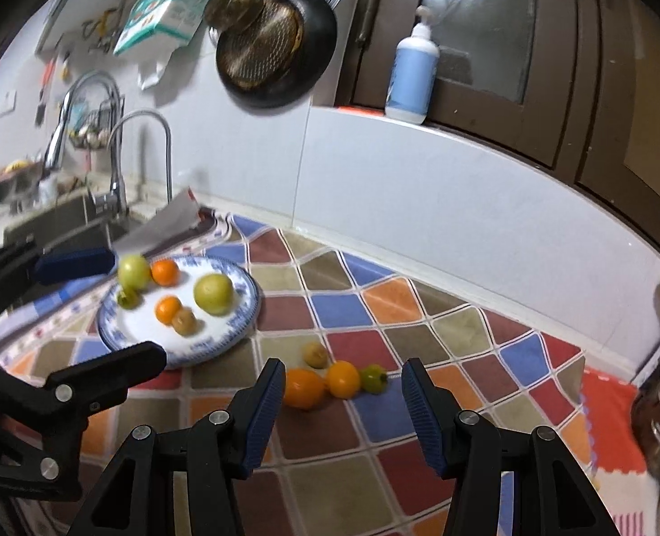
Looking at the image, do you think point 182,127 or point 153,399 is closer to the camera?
point 153,399

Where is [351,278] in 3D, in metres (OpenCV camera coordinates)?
(0.032, 0.016, 0.407)

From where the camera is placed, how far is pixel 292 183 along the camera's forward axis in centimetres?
43.3

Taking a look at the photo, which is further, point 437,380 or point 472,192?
point 472,192

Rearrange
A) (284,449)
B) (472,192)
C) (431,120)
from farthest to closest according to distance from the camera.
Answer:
(431,120), (472,192), (284,449)

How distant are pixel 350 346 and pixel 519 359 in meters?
0.25

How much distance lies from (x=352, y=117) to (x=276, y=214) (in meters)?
0.21

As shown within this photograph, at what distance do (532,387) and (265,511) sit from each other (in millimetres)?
353

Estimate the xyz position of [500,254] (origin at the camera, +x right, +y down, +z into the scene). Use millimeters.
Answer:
(235, -22, 333)

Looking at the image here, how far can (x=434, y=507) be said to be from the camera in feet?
0.50

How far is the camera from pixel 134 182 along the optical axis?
627 mm

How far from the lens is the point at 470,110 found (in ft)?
1.08

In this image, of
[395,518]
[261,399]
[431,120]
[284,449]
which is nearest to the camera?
[261,399]

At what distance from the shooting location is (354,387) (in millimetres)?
235

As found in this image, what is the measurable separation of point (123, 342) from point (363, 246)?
352 millimetres

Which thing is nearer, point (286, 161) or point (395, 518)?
point (395, 518)

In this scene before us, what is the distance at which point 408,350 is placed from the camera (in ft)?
1.04

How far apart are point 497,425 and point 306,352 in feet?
0.75

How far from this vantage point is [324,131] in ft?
1.23

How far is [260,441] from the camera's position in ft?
0.25

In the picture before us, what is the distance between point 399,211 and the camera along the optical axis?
37.8 centimetres

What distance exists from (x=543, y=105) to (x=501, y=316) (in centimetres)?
33.3

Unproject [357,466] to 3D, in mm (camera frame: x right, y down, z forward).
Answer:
(21, 163, 185)
